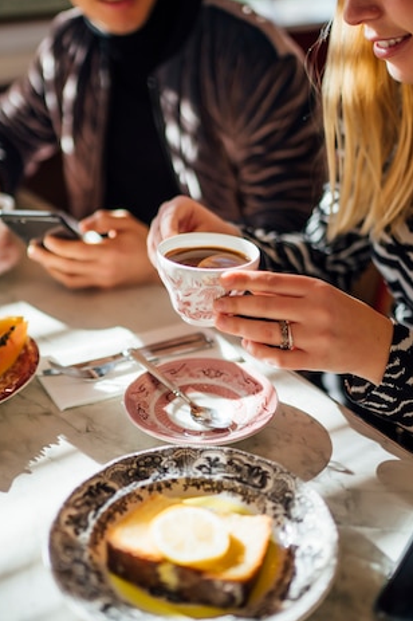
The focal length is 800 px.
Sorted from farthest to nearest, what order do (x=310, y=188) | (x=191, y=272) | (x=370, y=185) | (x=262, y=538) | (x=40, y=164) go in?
1. (x=40, y=164)
2. (x=310, y=188)
3. (x=370, y=185)
4. (x=191, y=272)
5. (x=262, y=538)

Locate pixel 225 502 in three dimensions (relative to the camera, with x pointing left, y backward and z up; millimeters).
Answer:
(-22, -917, -220)

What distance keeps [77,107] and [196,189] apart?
16.6 inches

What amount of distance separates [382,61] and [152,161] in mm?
983

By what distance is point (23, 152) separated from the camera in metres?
2.29

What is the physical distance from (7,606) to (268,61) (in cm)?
148

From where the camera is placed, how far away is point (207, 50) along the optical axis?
201 centimetres

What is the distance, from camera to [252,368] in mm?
1242

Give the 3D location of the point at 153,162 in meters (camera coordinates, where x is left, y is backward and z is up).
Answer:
(0.15, -2.26, 0.41)

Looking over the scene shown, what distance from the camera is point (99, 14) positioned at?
2.00 meters

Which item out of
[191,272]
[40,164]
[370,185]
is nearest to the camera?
[191,272]

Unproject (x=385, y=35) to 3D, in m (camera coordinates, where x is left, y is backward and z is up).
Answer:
(-0.26, -1.20, 0.41)

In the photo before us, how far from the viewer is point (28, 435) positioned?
1111 millimetres

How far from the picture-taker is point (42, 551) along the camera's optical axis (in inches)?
35.3

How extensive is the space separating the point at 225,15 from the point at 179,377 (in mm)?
1146

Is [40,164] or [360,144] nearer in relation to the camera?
[360,144]

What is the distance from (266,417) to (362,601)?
316 millimetres

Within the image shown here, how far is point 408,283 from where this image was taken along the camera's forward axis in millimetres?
1436

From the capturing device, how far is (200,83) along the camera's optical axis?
2.02 m

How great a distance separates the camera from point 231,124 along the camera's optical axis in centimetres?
200

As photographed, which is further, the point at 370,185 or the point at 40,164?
the point at 40,164

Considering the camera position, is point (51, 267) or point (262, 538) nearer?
point (262, 538)

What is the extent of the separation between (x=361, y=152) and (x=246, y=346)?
0.56 meters
